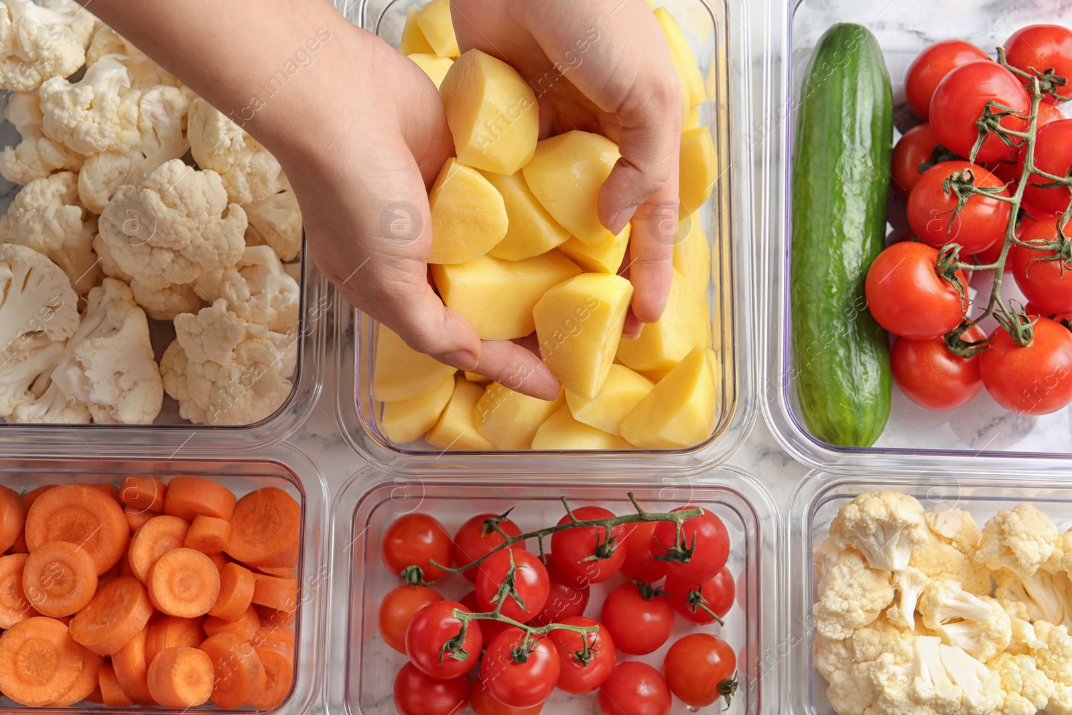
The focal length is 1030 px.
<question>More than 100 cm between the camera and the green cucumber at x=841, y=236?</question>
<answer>No</answer>
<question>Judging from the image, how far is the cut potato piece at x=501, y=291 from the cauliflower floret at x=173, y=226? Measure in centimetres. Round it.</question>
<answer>14 cm</answer>
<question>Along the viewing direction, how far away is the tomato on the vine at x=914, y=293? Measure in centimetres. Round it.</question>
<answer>44 cm</answer>
